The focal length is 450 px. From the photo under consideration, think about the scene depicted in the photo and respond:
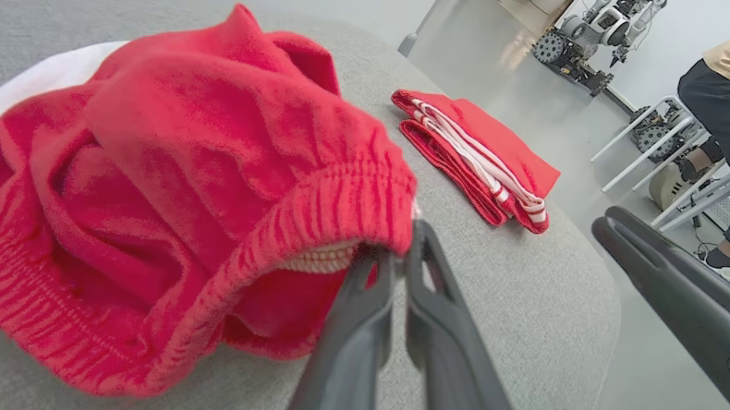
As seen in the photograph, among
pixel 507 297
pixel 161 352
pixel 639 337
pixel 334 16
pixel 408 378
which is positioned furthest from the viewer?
pixel 639 337

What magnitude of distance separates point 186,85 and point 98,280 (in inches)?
3.06

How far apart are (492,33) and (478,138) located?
2952mm

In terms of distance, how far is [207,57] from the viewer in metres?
0.125

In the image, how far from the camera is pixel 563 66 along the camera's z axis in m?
3.333

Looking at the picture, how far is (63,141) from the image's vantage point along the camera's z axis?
14.4cm

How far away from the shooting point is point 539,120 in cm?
231.2

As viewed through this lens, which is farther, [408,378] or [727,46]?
[727,46]

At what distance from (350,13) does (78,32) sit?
0.751m

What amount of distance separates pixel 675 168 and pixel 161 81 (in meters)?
2.668

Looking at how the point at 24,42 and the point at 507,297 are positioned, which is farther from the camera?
the point at 507,297

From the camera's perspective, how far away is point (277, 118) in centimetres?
11.8

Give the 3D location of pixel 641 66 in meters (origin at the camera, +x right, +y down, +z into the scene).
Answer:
(2.122, -1.069, 3.351)

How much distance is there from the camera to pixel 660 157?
8.068ft

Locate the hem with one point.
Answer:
[397, 247]

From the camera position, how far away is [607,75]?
11.056 feet

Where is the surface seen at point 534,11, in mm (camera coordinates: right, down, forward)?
(1588, -1813, 4144)

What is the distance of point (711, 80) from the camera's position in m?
1.647
